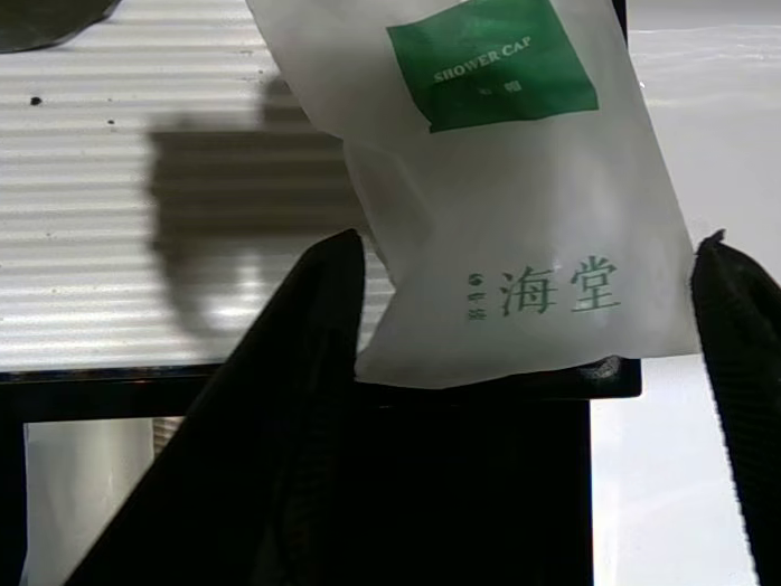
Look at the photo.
| width across the green label near (491,66) | 0.029 m |
